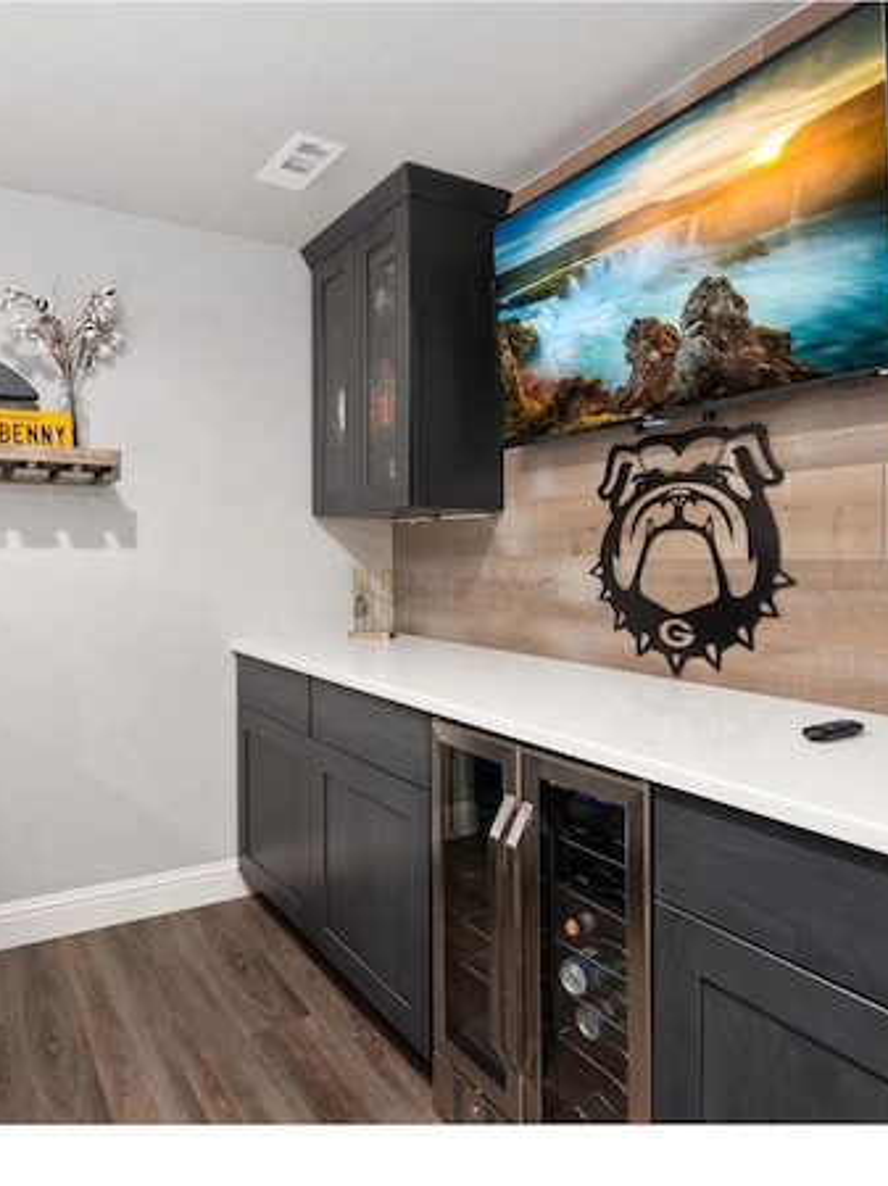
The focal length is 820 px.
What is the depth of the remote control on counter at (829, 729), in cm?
143.6
